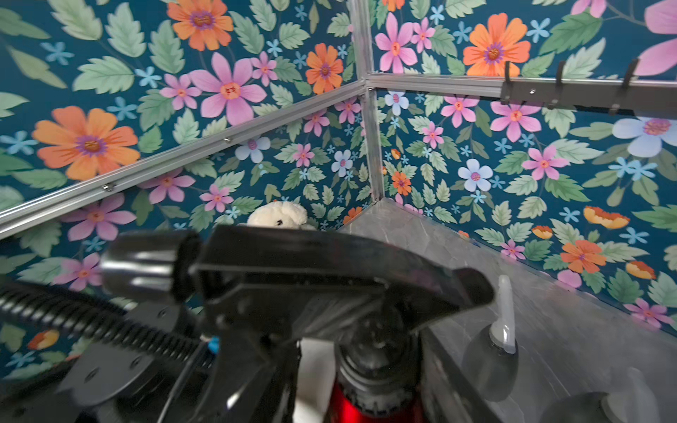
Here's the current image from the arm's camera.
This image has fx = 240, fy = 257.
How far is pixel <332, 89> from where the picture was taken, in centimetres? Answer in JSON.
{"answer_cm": 66.7}
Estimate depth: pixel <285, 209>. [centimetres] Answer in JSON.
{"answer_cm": 59.9}
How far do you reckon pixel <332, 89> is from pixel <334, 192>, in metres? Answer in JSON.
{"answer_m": 0.298}
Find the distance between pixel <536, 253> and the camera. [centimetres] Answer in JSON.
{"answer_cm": 58.6}
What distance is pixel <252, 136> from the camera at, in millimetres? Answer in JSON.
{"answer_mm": 545}
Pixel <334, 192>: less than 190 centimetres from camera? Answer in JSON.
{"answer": true}
